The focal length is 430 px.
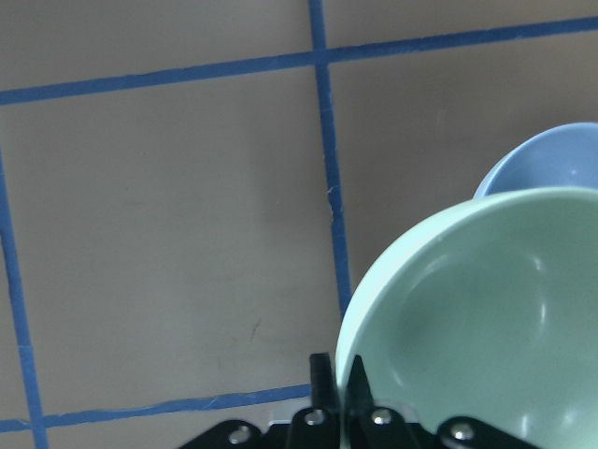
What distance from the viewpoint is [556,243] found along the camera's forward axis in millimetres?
165

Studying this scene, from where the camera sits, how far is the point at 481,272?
17.9 cm

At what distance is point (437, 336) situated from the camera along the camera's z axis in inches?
7.26

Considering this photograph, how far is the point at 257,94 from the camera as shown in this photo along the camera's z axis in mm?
311

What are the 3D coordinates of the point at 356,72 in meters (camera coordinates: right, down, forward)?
(0.039, -0.110, 0.311)

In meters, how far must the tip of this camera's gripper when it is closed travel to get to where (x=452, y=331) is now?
0.06

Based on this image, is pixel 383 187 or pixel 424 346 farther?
pixel 383 187

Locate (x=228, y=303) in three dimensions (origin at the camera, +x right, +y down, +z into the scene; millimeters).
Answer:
(-54, 58, 323)

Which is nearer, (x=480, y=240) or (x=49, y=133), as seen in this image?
(x=480, y=240)

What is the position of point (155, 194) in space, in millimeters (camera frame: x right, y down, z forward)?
(-106, -23, 315)

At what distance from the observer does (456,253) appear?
175 millimetres

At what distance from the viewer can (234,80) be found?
1.016ft

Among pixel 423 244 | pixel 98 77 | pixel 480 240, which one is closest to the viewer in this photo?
pixel 423 244

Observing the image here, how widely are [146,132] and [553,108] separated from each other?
297mm

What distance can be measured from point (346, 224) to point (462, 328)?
14.7 cm

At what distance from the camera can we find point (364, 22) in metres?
0.31

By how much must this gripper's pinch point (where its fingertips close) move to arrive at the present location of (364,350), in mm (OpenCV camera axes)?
(13, -8, 11)

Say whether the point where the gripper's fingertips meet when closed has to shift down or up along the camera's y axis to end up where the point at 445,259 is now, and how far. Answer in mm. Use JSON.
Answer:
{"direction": "up", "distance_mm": 44}

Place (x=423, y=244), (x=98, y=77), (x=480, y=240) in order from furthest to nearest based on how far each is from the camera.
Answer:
1. (x=98, y=77)
2. (x=480, y=240)
3. (x=423, y=244)

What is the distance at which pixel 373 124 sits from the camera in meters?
0.32

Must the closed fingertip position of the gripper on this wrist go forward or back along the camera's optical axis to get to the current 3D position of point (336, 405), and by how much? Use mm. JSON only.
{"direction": "back", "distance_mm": 35}

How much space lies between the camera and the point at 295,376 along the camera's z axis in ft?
1.08

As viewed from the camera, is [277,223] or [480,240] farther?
[277,223]

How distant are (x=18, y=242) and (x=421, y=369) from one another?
0.29 meters

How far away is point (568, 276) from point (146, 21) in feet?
0.99

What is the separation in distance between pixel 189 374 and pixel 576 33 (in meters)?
0.38

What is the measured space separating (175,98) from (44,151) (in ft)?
0.33
